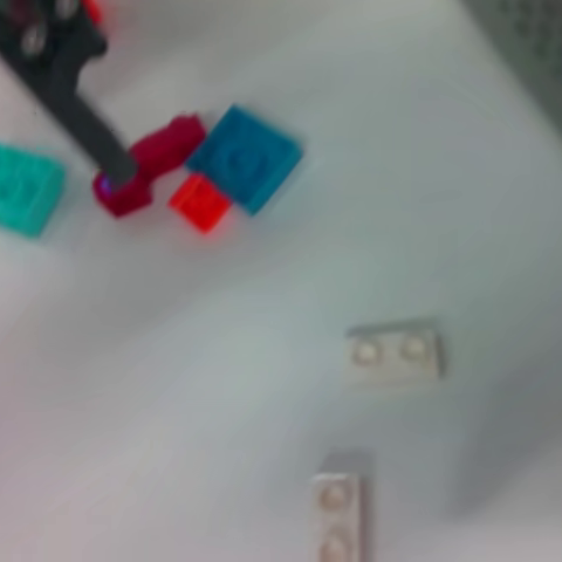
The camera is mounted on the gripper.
Determine the bigger item in real life: the small orange block at (x=199, y=201) or the blue block at (x=246, y=157).
=> blue block
If the robot picked up the teal block at (x=14, y=186), would it need to carry it left or right to reach the blue block at (x=246, y=157)?
=> right
Which horizontal direction does the teal block at (x=14, y=186) take toward the small orange block at (x=199, y=201) in this image, right or left?
=> right
